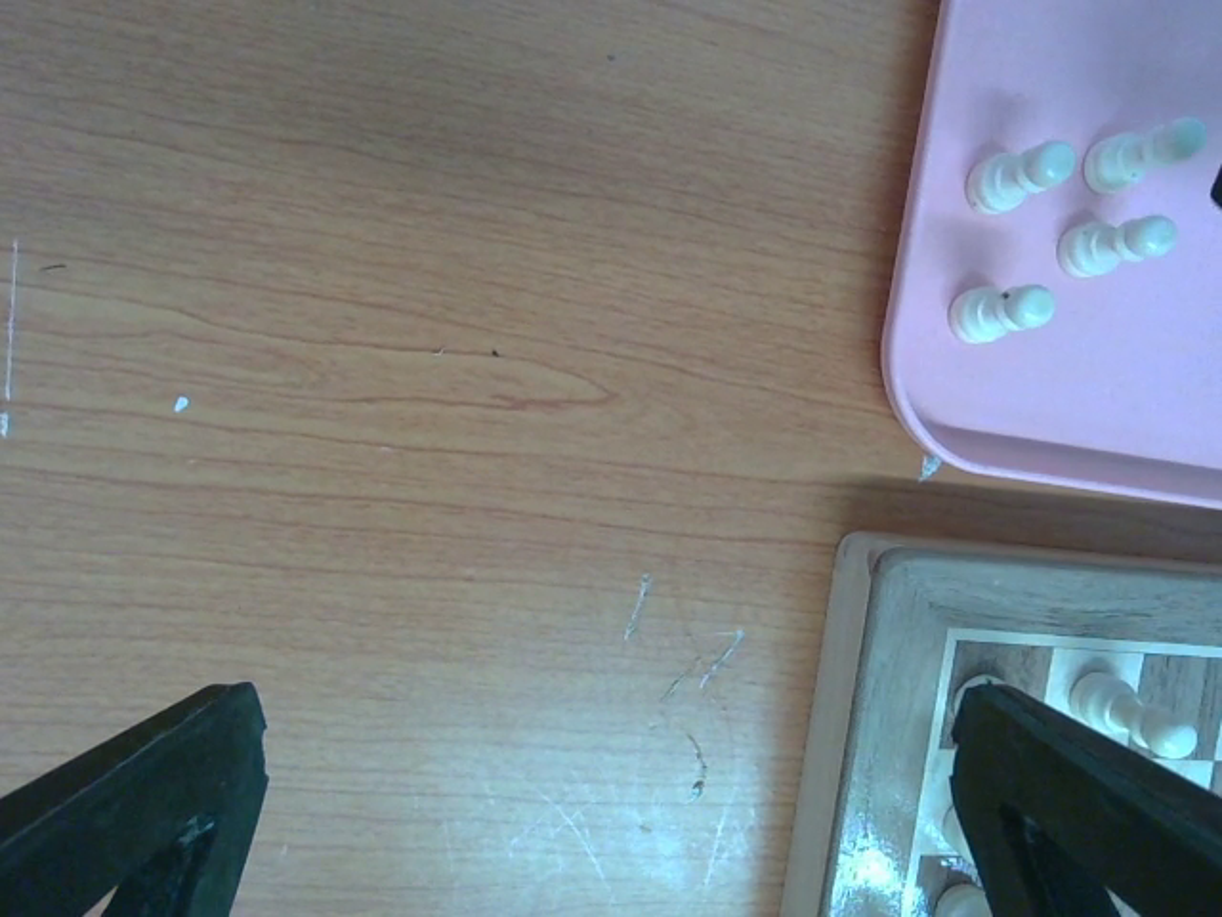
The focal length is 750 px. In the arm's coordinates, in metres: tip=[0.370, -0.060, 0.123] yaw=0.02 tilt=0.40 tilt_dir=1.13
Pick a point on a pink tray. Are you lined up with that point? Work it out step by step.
Pink tray: pixel (1100, 400)
Where the gripper would land: (535, 559)
Error right in the image ≈ 0.171 m
Error up in the image ≈ 0.043 m
Image right, in the arm's axes = (cos(yaw), sin(yaw)) = (cos(0.02), sin(0.02)) = (1.000, 0.020)
Image up, in the arm's axes = (-sin(yaw), cos(yaw)) = (-0.020, 1.000)
Move = error right * image right + error up * image up = 0.171 * (1.000, 0.020) + 0.043 * (-0.020, 1.000) = (0.170, 0.046) m
Target = tip + move = (0.370, -0.060) + (0.170, 0.046) = (0.540, -0.014) m
Distance to move = sqrt(0.170^2 + 0.046^2) = 0.176 m
Lined up (within 0.02 m)? 0.176 >= 0.02, so no
